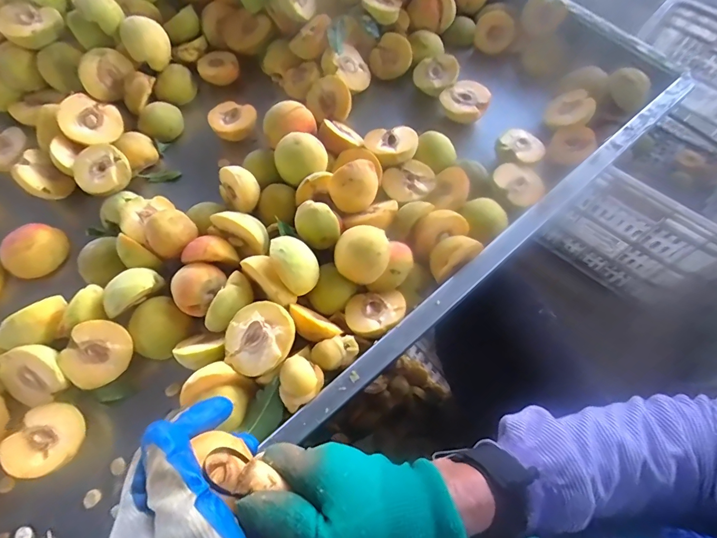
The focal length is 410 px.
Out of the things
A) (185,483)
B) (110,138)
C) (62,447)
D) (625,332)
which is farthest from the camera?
(625,332)

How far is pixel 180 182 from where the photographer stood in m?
0.527

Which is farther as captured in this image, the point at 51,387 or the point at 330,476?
the point at 51,387

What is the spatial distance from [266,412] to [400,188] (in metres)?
0.285

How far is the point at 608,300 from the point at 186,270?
84.7 cm

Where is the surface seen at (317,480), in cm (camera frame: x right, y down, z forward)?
(-2.4, 12.3, 23.6)

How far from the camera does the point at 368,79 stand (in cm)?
57.0

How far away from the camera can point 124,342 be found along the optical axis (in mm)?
401

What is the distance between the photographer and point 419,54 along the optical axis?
1.873 feet

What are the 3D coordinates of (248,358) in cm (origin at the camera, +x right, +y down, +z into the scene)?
(-9.9, 8.0, 36.5)

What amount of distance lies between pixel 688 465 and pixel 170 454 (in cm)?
31.6

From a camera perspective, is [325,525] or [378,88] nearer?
[325,525]

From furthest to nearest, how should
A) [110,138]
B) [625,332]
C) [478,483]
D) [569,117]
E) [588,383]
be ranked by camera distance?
[625,332] > [569,117] > [110,138] > [588,383] > [478,483]

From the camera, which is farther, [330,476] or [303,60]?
[303,60]

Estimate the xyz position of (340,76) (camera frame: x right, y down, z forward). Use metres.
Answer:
(-0.024, -0.257, 0.542)

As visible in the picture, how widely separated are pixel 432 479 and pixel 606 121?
21.03 inches

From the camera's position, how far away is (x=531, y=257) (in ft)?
2.928

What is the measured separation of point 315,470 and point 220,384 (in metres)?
0.155

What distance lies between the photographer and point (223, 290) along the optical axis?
394 millimetres

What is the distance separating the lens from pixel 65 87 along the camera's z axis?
530 millimetres

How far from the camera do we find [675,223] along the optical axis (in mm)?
708

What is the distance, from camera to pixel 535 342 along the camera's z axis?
0.447m

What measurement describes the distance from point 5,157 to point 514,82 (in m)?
0.696
